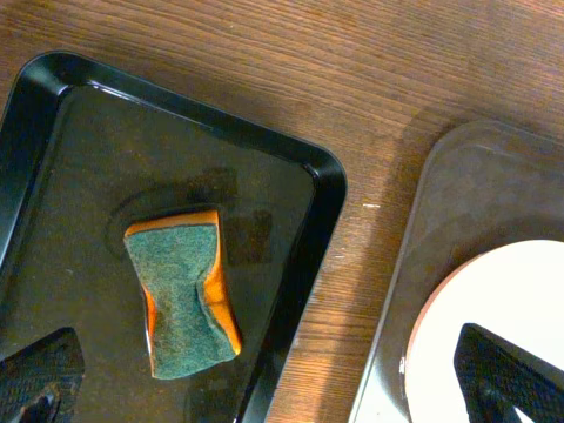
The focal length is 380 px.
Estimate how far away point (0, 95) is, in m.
0.233
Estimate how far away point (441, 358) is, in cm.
28.5
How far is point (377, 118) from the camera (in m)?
0.267
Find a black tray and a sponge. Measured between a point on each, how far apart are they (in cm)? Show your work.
Black tray: pixel (118, 153), depth ≈ 24.2 cm
Sponge: pixel (172, 244), depth ≈ 22.2 cm
Difference in the image plane ≈ 6.9 cm
Depth difference = 24.2 − 22.2 = 2.0 cm
Distance = √(difference in the image plane² + depth difference²) = √(6.9² + 2.0²) = 7.2 cm
